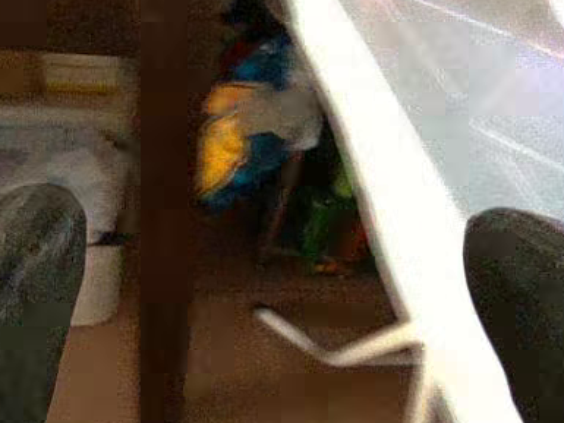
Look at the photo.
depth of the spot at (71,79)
about 906 millimetres
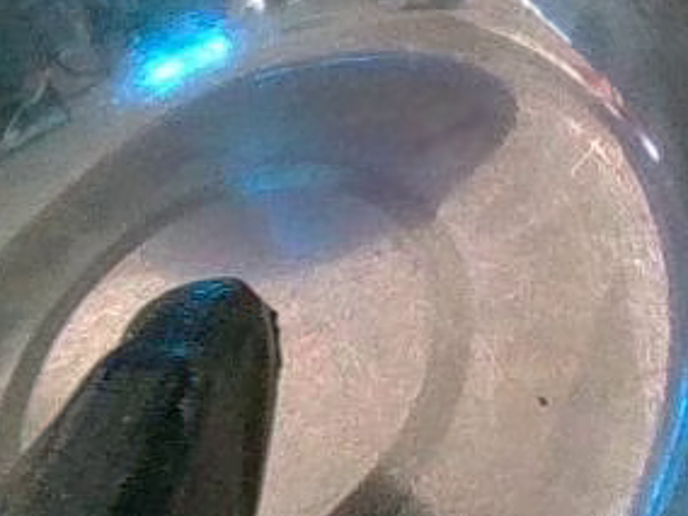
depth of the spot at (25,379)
about 171 millimetres
